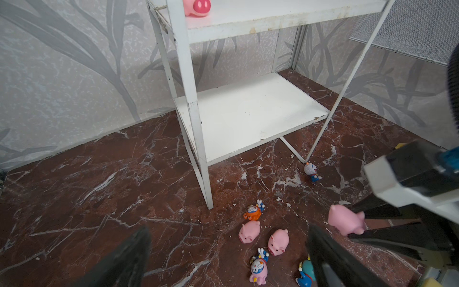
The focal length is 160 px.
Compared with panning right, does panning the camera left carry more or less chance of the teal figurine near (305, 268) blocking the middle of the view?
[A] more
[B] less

B

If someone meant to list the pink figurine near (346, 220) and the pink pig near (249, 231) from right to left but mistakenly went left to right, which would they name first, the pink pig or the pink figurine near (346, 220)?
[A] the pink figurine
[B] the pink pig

B

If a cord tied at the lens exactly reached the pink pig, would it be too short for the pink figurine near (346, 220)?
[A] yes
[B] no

B

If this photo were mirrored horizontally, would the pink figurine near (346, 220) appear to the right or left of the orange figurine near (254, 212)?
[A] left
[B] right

A

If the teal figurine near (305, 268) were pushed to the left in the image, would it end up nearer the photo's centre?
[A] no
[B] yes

B

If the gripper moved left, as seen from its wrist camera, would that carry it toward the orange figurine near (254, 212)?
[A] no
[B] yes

A

